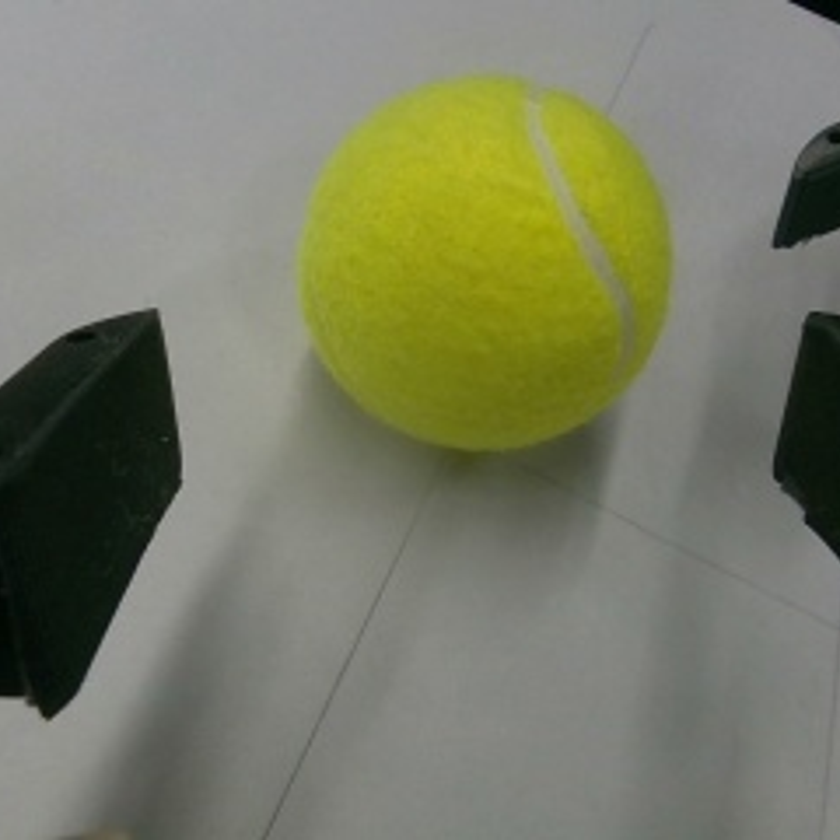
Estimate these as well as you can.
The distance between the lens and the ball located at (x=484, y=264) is 11.1 cm.
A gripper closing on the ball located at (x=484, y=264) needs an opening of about 6.1 cm.
